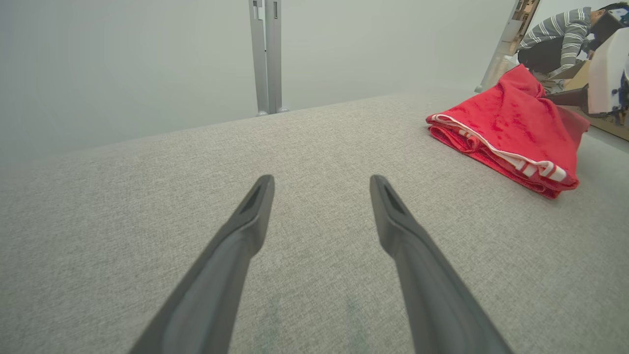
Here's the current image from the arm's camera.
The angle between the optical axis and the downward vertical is 51 deg.
